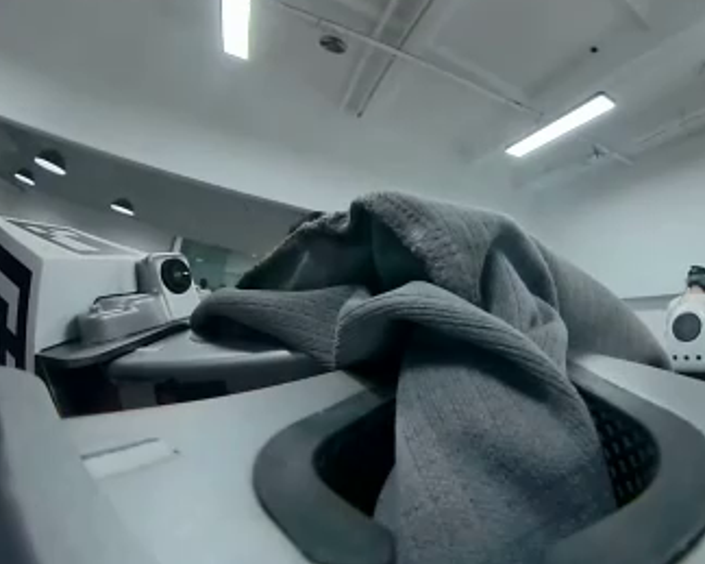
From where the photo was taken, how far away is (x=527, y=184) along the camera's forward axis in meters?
3.850

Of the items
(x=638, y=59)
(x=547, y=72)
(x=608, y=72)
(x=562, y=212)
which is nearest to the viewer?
(x=638, y=59)

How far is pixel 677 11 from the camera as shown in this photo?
3.089 feet

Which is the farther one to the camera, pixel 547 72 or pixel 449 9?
pixel 547 72

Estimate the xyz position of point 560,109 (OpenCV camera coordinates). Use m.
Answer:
(1.764, -1.480, 2.209)

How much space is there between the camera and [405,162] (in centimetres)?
365.4

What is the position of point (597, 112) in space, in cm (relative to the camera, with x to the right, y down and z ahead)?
(171.5, -118.2, 169.2)

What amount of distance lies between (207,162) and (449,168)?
8.793ft

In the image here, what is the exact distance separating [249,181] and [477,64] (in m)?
2.445

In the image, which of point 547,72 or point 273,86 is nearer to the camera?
point 547,72

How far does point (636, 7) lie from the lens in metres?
1.091

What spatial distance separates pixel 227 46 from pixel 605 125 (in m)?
3.523

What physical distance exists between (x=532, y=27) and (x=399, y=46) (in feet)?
3.681

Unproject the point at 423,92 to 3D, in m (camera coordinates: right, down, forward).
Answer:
(0.607, -1.880, 2.916)

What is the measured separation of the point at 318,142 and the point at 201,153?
3.854 feet

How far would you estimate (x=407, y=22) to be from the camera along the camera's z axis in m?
2.124

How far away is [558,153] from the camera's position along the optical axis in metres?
3.208

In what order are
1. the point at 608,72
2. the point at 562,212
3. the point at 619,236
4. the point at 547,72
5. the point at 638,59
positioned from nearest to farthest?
1. the point at 638,59
2. the point at 608,72
3. the point at 547,72
4. the point at 619,236
5. the point at 562,212

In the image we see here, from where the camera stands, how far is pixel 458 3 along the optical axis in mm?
1650

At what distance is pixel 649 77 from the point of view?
5.112 ft

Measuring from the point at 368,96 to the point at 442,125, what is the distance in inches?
38.05

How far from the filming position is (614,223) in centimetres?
282.4

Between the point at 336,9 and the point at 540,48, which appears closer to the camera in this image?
the point at 540,48
